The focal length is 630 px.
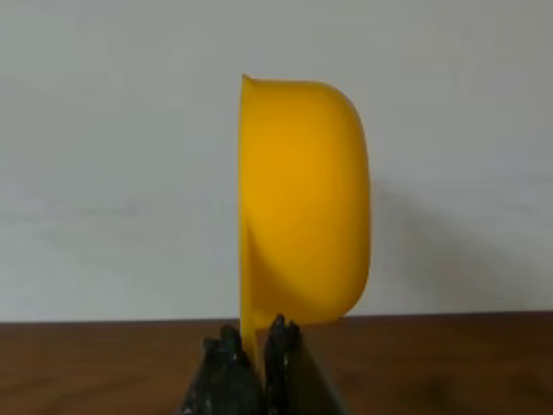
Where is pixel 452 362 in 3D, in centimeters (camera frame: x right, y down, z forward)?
(15.0, 13.2, 55.5)

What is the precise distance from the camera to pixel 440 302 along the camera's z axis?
0.583m

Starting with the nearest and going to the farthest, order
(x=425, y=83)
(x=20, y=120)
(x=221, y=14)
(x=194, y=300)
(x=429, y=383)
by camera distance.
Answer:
(x=221, y=14), (x=425, y=83), (x=20, y=120), (x=429, y=383), (x=194, y=300)

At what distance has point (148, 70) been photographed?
44.3 cm

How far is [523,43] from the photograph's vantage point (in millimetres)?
419

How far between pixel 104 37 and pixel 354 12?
174mm

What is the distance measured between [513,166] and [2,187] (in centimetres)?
41.5

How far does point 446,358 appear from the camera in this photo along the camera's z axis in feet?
1.835

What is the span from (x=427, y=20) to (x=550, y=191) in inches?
7.12

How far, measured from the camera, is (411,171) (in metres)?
0.491

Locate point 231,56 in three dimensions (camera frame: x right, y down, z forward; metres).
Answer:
(-0.032, -0.107, 0.433)

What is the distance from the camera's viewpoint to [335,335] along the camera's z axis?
1.924ft

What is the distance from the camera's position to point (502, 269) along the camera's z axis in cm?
55.5

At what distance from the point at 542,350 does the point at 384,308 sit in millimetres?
136

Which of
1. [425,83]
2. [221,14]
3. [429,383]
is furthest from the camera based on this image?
[429,383]

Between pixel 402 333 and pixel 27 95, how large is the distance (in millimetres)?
383

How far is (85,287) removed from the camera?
1.940ft

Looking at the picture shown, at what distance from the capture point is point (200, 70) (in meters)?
0.441

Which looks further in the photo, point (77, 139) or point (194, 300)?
point (194, 300)

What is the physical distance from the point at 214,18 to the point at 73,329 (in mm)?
360

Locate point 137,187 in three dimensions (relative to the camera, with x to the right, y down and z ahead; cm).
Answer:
(-11.6, -1.7, 51.1)

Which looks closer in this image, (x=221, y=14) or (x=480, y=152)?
(x=221, y=14)

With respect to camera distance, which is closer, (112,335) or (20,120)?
(20,120)
